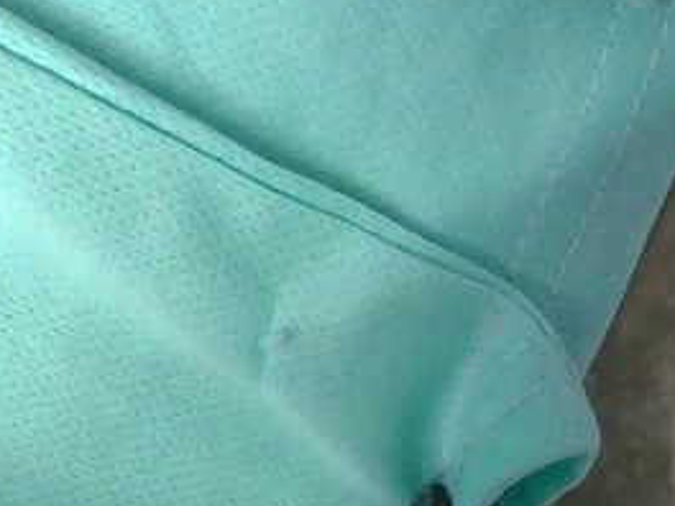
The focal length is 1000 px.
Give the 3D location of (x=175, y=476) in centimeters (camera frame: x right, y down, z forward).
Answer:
(-2.3, 3.2, 14.7)

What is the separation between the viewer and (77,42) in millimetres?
133

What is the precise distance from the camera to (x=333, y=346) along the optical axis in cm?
14.0

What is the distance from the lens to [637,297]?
0.139 metres

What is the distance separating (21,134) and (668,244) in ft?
0.280

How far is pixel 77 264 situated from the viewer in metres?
0.139

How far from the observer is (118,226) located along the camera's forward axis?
136 millimetres

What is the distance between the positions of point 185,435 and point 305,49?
5.6cm

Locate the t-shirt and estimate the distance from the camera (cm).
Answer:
(198,295), 13.8 cm

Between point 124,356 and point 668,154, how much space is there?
7.9 centimetres

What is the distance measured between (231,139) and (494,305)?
0.041 meters

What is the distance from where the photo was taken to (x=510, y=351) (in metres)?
0.138

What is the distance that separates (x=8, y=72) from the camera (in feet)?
0.437

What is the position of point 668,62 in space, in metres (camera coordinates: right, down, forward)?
(0.043, -0.025, 0.130)

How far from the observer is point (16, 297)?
0.141 metres
